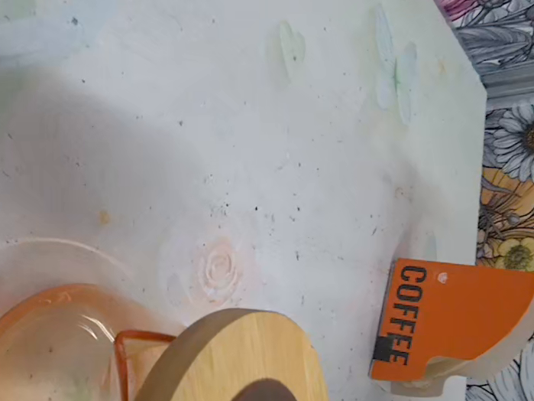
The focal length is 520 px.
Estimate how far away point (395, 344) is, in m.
0.460
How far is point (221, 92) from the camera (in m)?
0.296
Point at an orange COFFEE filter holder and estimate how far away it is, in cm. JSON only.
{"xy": [449, 318], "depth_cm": 44.4}
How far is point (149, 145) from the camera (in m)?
0.255
